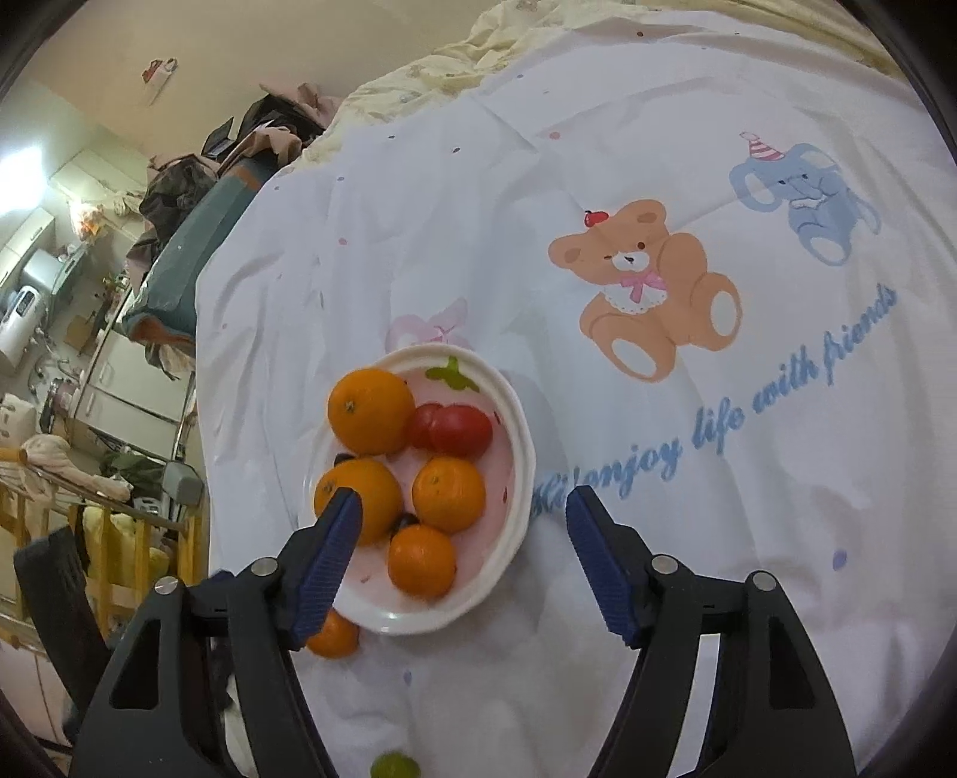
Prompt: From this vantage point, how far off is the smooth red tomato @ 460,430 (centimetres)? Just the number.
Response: 21.3

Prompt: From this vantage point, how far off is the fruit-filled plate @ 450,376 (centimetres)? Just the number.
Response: 25.2

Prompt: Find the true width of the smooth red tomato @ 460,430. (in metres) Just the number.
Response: 0.036

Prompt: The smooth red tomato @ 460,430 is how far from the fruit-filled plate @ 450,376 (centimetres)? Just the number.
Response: 5.2

